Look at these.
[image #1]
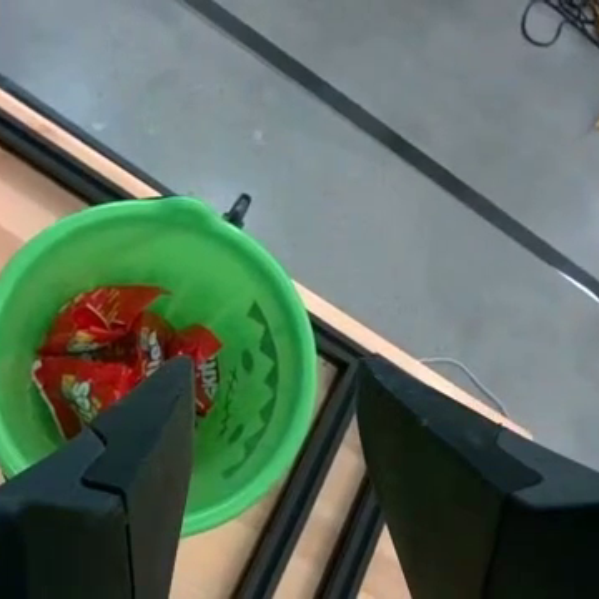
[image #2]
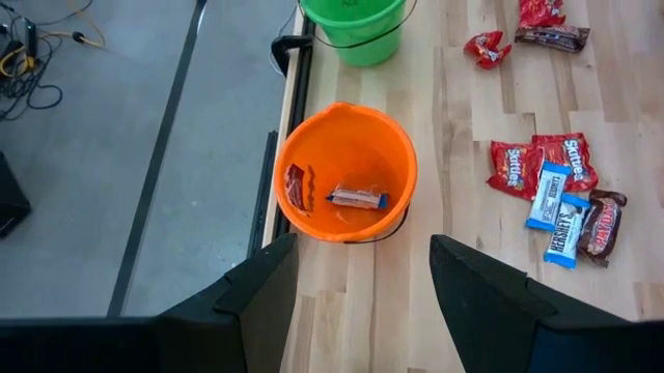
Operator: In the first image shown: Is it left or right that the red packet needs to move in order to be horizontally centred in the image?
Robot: right
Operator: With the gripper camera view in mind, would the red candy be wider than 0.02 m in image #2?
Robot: Yes
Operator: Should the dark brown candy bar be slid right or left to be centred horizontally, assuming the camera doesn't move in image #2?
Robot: left
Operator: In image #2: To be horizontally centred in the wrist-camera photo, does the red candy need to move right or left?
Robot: left
